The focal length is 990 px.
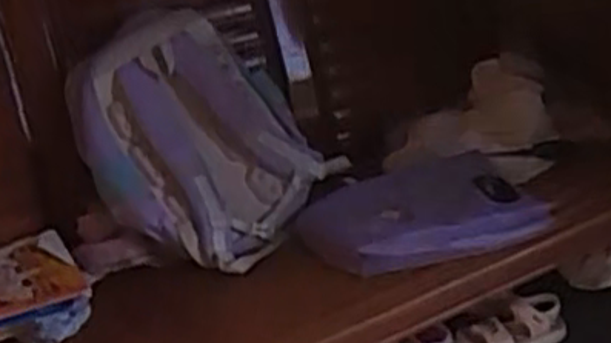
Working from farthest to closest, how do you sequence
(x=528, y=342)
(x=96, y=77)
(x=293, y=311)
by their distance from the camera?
(x=528, y=342), (x=96, y=77), (x=293, y=311)

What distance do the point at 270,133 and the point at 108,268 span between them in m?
0.373

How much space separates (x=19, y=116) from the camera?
1.732 meters

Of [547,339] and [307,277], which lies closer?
[307,277]

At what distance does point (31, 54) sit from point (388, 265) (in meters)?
0.713

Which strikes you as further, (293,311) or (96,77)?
(96,77)

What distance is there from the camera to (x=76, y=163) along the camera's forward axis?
1705 mm

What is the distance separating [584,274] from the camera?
2.015m

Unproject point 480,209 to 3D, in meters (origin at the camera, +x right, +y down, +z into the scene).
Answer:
(0.297, 0.065, 1.660)

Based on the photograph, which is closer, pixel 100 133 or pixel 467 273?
pixel 467 273

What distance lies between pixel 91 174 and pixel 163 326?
0.320 meters

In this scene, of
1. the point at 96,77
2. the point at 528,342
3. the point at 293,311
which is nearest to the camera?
the point at 293,311

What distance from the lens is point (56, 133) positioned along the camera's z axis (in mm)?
1711

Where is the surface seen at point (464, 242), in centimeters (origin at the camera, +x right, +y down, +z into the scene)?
(25.8, 11.5, 160.0)

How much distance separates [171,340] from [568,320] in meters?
0.878

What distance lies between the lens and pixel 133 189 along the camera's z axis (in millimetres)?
1675

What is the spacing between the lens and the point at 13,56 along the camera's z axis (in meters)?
1.724

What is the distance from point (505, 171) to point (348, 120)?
1.084 ft

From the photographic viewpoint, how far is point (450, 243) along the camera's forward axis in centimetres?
159.7

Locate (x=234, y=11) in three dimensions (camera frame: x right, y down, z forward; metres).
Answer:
(-0.139, -0.314, 1.930)

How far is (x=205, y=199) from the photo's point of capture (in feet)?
5.474

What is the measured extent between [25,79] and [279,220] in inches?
19.90

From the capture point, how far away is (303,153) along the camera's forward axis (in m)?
1.820
